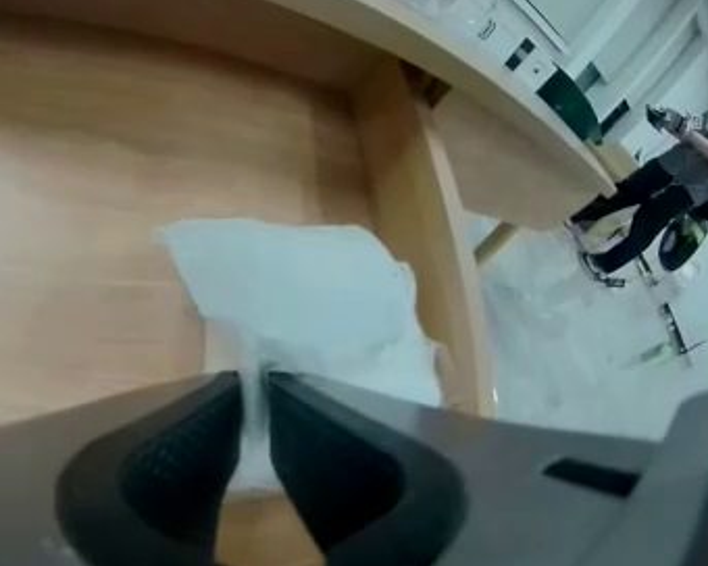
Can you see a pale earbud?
No.
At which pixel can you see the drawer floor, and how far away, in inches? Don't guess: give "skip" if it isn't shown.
59,232, 4 inches
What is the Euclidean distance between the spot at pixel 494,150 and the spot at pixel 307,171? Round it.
Around 7 inches.
